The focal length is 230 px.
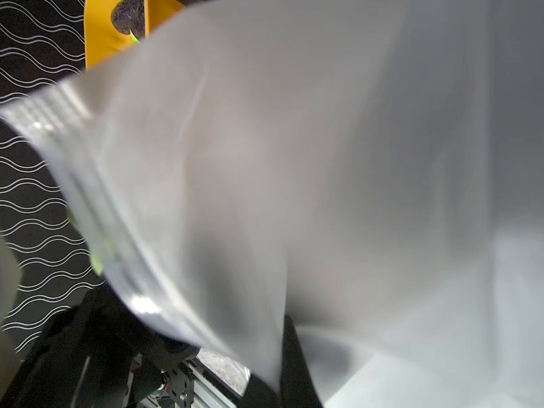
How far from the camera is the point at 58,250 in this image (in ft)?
1.831

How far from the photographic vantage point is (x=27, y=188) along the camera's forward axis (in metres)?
0.508

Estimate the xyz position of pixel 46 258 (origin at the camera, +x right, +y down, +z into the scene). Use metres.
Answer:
(-0.511, 0.115, 0.543)

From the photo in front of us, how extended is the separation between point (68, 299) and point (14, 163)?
1.016ft

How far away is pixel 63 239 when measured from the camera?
56.2cm

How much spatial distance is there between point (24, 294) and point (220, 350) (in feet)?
2.203

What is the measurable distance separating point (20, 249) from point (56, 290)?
117 mm

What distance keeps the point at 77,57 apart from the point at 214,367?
2.278 feet

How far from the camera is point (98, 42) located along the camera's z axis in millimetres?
457

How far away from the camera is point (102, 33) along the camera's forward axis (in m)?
0.458

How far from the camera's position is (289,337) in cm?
8.0

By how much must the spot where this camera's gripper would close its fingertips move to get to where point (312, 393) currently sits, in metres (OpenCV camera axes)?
(0.006, -0.003, -0.036)

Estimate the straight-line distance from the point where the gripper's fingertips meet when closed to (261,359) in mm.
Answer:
26

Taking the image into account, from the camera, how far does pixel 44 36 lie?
50.7cm

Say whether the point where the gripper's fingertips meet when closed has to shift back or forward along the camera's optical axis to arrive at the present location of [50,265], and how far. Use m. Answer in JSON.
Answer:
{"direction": "forward", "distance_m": 0.455}

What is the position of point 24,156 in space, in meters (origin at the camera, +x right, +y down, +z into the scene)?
(-0.518, -0.093, 0.500)

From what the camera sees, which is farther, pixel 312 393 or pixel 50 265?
pixel 50 265

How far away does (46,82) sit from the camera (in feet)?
1.682

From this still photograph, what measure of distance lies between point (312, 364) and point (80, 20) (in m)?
0.802

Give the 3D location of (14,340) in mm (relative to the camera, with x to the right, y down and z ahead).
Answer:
(-550, 273, 517)

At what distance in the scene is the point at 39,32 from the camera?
1.643ft

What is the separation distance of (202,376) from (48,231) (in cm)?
46.7
